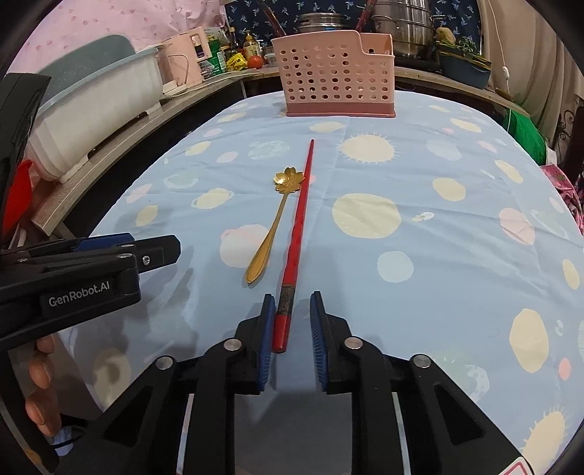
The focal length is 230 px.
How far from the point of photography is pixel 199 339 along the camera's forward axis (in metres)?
0.123

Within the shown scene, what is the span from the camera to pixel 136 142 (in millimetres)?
319

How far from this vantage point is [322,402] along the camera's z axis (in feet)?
0.303

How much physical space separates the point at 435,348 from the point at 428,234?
3.26 inches

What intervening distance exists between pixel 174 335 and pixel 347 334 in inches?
4.40

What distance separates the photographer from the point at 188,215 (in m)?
0.205

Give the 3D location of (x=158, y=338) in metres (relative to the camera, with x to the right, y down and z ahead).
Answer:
(-0.093, 0.064, 0.126)

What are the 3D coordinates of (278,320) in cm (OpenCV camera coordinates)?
(-0.8, 4.2, 12.1)

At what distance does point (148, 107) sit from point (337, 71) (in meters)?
0.471

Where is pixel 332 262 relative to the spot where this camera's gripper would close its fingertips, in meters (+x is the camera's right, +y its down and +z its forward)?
(0.024, -0.025, 0.016)

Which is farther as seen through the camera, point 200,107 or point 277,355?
point 200,107

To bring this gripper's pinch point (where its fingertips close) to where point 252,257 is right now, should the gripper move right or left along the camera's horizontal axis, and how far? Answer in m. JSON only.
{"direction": "left", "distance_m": 0.030}

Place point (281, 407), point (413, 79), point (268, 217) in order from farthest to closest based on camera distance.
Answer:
point (413, 79), point (268, 217), point (281, 407)

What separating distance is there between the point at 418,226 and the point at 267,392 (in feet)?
0.493

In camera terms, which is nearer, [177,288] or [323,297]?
[323,297]

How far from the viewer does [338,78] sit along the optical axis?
26.8cm

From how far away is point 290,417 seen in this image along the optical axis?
89 millimetres

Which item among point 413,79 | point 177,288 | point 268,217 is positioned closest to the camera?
point 177,288

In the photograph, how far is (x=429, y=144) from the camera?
22.3cm

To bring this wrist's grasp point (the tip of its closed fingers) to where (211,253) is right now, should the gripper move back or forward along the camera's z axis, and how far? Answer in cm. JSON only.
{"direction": "forward", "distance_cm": 3.9}

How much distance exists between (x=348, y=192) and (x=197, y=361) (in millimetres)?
168

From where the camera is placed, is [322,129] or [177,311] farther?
[322,129]

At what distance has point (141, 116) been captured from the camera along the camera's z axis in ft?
1.378

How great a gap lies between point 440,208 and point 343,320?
0.445 feet

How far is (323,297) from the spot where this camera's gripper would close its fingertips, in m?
0.018

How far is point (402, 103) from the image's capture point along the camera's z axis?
1.121 feet

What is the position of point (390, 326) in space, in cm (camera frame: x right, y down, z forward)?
(5.3, 4.5, 11.1)
